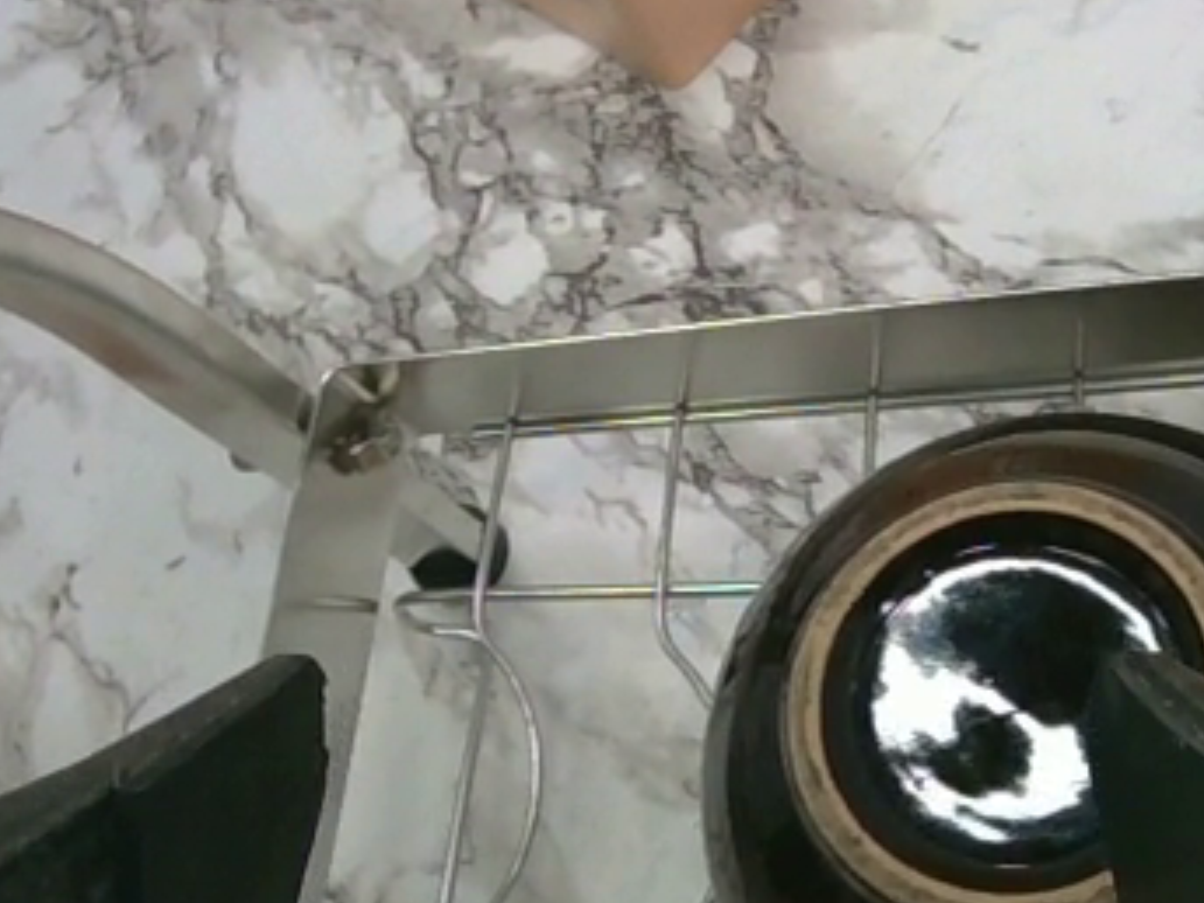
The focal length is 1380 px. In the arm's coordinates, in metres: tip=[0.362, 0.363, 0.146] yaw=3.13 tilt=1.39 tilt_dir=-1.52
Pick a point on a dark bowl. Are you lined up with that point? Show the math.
Dark bowl: pixel (908, 852)
Going straight down, the gripper lands at: (791, 757)
Error right in the image ≈ 0.014 m
Error up in the image ≈ -0.013 m
Image right, in the arm's axes = (cos(yaw), sin(yaw)) = (cos(3.13), sin(3.13)) = (-1.000, 0.012)
Image up, in the arm's axes = (-sin(yaw), cos(yaw)) = (-0.012, -1.000)
Move = error right * image right + error up * image up = 0.014 * (-1.000, 0.012) + (-0.013) * (-0.012, -1.000) = (-0.014, 0.013) m
New position = tip + move = (0.362, 0.363) + (-0.014, 0.013) = (0.348, 0.376) m
Distance to move = sqrt((-0.014)^2 + 0.013^2) = 0.019 m
Lined up (within 0.02 m)? 0.019 < 0.02, so yes
